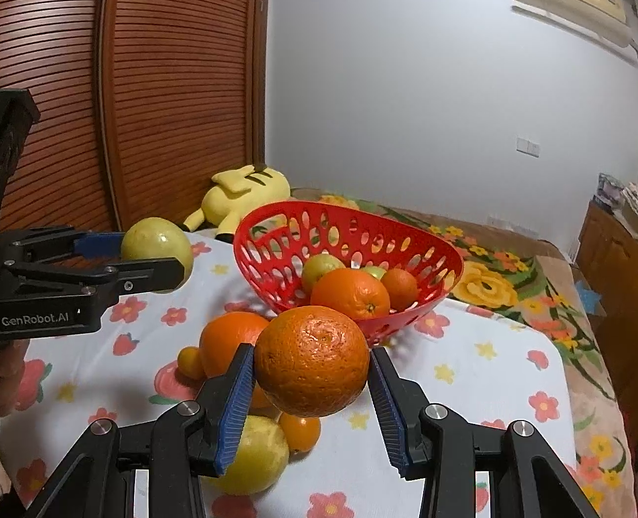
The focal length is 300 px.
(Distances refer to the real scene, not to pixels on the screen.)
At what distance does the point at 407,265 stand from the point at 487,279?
30.45 inches

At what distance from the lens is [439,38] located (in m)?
1.495

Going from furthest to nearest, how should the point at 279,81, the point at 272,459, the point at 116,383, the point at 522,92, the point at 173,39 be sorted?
1. the point at 279,81
2. the point at 522,92
3. the point at 173,39
4. the point at 116,383
5. the point at 272,459

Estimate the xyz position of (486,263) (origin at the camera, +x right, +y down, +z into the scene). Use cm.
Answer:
(66.2, 1.2, 107.5)

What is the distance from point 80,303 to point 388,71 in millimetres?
2180

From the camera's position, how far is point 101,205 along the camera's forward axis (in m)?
0.741

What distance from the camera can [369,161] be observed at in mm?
2124

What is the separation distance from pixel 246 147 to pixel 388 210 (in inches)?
29.22

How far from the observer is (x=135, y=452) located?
0.058m

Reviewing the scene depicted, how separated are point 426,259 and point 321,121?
6.646 feet

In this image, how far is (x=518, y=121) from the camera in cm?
155.0

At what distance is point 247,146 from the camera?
4.305 feet

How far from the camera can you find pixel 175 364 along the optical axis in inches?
11.09

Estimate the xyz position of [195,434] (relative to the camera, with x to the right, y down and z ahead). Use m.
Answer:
(-0.034, 0.048, 0.068)

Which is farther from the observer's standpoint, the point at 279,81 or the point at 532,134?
the point at 279,81

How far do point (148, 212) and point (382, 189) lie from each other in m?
1.708

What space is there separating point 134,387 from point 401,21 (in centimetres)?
228.0

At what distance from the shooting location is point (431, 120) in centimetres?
180.7

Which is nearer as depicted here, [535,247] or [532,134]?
[535,247]

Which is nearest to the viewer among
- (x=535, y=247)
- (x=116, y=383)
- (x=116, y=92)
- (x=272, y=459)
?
(x=272, y=459)

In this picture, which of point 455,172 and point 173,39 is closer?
point 173,39

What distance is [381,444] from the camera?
22.3 cm

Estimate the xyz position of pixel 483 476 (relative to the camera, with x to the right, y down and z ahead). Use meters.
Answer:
(0.146, 0.187, 0.185)
